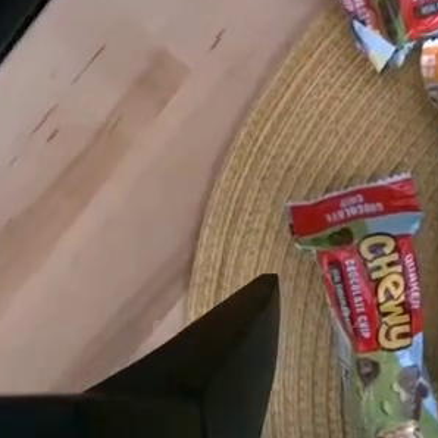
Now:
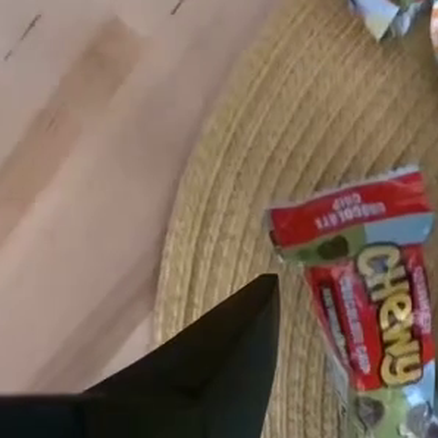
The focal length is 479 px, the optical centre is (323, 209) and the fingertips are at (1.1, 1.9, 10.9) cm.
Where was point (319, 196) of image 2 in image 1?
[329, 196]
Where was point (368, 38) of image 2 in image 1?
[370, 70]
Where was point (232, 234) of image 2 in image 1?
[256, 228]
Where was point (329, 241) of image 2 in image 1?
[337, 232]
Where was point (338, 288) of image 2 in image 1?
[344, 268]
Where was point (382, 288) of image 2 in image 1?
[380, 269]
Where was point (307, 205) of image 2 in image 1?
[320, 203]
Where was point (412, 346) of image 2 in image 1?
[404, 318]
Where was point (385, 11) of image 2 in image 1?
[385, 48]
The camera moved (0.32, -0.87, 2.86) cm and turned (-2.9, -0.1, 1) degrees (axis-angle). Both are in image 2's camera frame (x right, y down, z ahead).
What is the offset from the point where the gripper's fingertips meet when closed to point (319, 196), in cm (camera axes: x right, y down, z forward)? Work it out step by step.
Same point in image 1: (329, 196)
Lens distortion: small
With the camera's turn undone = (329, 196) rotated by (2.9, 0.1, -1) degrees = (329, 172)
Parallax in y = 172 − 196 = -24 px
Pixels from centre = 172 − 209 = -37 px
Depth = (focal length × move down − pixels from centre × move ahead) ÷ parallax = (479 × (-0.87) − (-37) × 2.86) ÷ (-24) = (-416.73 − (-105.82)) ÷ (-24) = -310.91 ÷ (-24) = 13.0 cm
Right of the camera = (x − centre x) × depth ÷ focal length = (319 − 323) × 13.0 ÷ 479 = -0.1 cm
Down from the camera = (y − centre y) × depth ÷ focal length = (196 − 209) × 13.0 ÷ 479 = -0.4 cm
From the fingertips = (right, down, depth) − fingertips = (-0.1, -0.4, 13.0) − (1.1, 1.9, 10.9) = (-1.2, -2.3, 2.1) cm
Would closing now pinch that exact spot? no
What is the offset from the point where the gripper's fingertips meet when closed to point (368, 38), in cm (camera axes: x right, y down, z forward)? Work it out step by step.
Same point in image 1: (370, 70)
Lens distortion: small
With the camera's turn undone = (370, 70) rotated by (2.9, 0.1, -1) degrees = (369, 42)
Parallax in y = 42 − 38 = 4 px, too small to triangulate
Estimated depth ≈ 13.3 cm
Right of the camera = (x − centre x) × depth ÷ focal length = (368 − 323) × 13.3 ÷ 479 = 1.2 cm
Down from the camera = (y − centre y) × depth ÷ focal length = (38 − 209) × 13.3 ÷ 479 = -4.7 cm
From the fingertips = (right, down, depth) − fingertips = (1.2, -4.7, 13.3) − (1.1, 1.9, 10.9) = (0.1, -6.6, 2.4) cm
Would closing now pinch that exact spot? no
